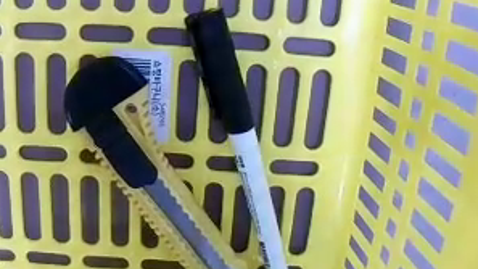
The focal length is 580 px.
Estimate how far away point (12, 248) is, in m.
0.268
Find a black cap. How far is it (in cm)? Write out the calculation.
Pixel: (206, 26)
Opposite edges: (203, 11), (238, 133)
Size in the image = √((238 − 203)² + (133 − 11)²) = 127 px
Actual size ≈ 5.0 cm
Distance from the camera = focal length × actual size ÷ size in the image = 580 × 5.0 ÷ 127 = 22.8 cm
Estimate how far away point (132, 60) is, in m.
0.231
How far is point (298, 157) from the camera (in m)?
0.251
